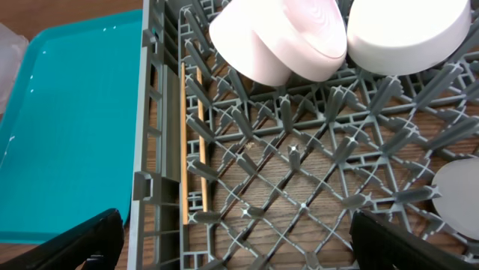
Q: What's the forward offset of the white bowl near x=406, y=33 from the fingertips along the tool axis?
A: About 17.8 cm.
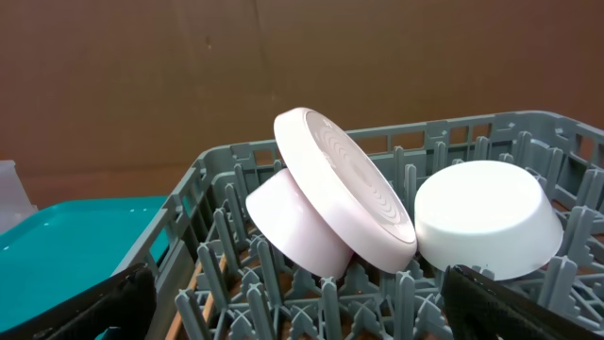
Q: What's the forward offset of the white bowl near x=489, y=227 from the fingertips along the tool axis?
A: About 11.9 cm.
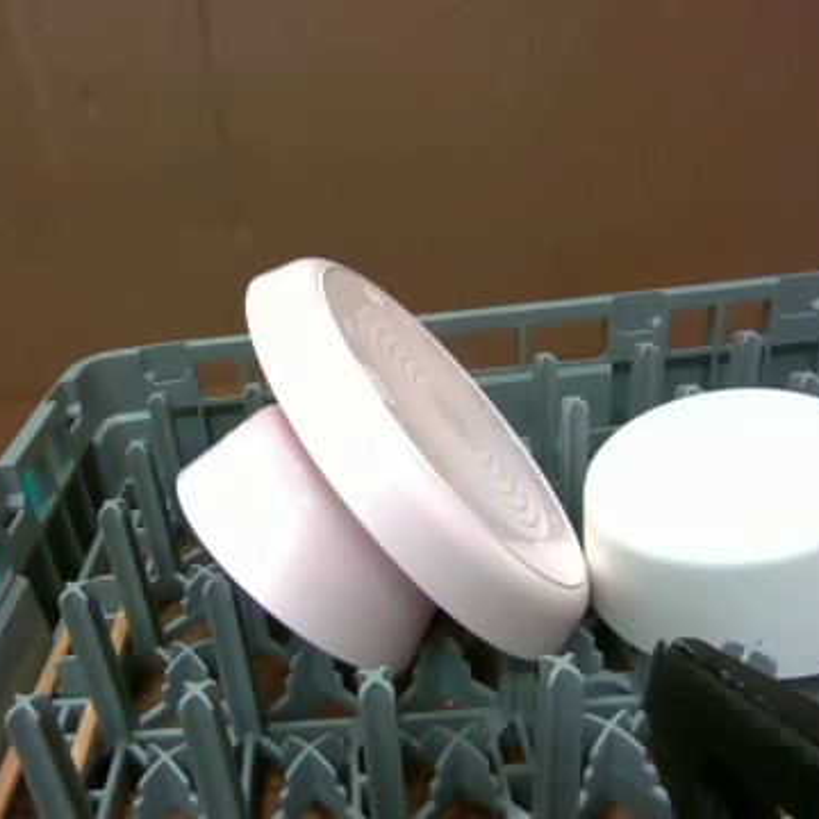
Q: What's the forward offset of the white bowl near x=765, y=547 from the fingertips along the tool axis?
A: About 11.8 cm.
